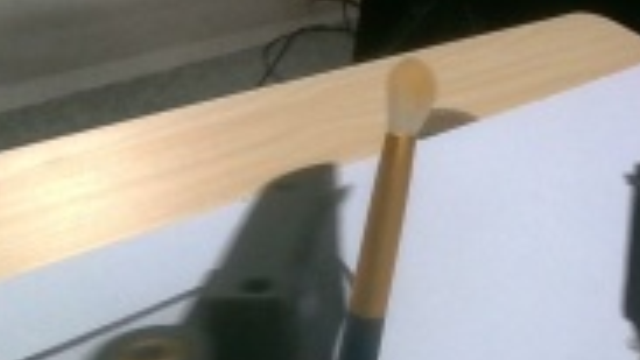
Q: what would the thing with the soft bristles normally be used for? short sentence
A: It's normally used for applying or blending makeup.
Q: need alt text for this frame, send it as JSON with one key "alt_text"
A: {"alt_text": "A soft-bristled brush over a white surface on a light wooden table, with a dark gripper part beside it."}
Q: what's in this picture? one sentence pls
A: A wrist-camera view of a light wood table with a white sheet on it, a brush with pale bristles near the middle, and blurry dark gripper parts in the foreground.
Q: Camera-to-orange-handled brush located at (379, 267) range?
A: About 14.4 cm.
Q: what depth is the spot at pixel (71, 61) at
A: About 168.6 cm.
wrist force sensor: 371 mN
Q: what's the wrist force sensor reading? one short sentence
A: The wrist force sensor reads 371 mN.
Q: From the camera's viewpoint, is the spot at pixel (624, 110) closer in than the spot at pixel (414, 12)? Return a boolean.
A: True
